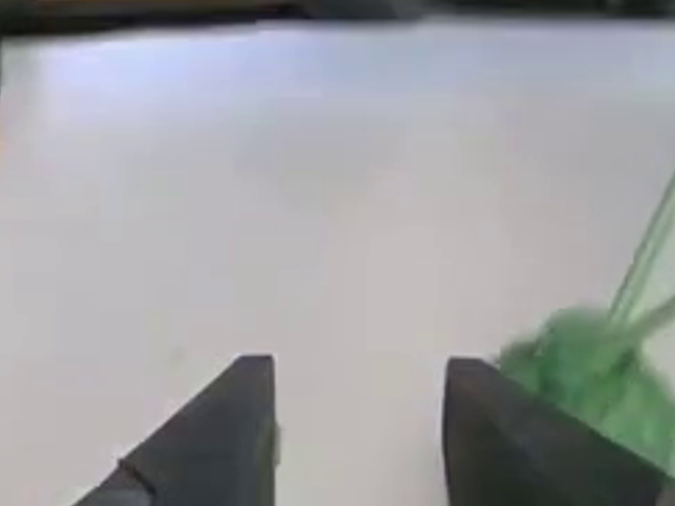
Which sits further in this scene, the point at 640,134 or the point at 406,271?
the point at 640,134

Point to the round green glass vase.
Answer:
(606,393)

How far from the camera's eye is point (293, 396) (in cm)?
32.4

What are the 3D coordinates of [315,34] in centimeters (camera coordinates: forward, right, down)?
(43.2, -1.1, -10.6)

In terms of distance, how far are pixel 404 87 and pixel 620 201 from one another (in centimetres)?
11.2

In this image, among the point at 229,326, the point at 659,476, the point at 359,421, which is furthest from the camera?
the point at 229,326

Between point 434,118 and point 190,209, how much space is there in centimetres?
11.8

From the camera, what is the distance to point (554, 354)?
24.5cm

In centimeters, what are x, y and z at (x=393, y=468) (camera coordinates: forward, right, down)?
(30.4, 1.8, 7.2)

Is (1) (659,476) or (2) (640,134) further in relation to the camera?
(2) (640,134)

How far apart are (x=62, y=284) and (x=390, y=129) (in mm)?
160

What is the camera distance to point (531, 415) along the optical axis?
89mm

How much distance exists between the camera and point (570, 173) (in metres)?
0.384

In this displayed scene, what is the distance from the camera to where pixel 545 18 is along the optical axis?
439mm

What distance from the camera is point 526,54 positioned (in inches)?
16.58

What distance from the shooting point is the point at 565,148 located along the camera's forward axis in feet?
1.289

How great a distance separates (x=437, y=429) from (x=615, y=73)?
198 mm

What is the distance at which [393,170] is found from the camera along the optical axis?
15.48 inches
